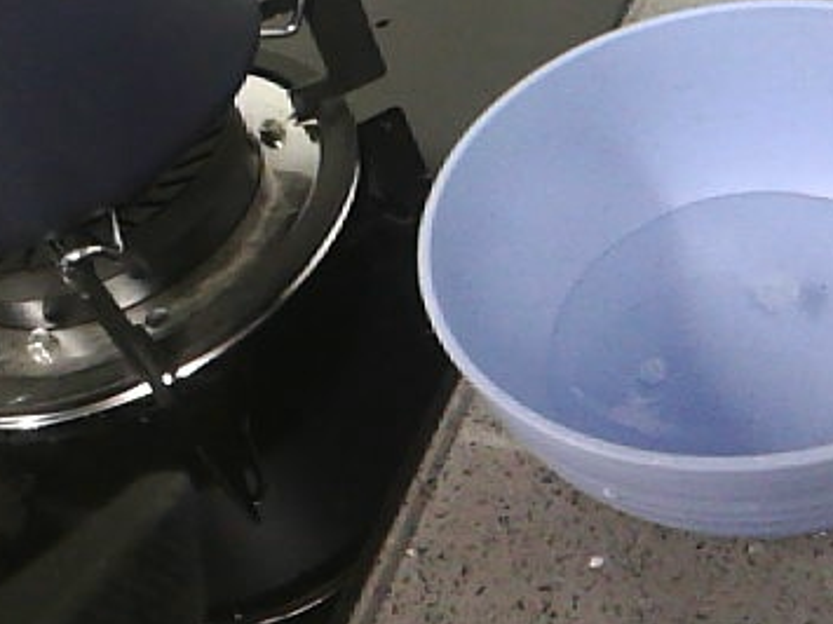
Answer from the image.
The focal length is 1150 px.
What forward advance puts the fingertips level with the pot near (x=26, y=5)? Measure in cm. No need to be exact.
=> 18cm.
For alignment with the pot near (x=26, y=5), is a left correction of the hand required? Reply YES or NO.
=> YES.
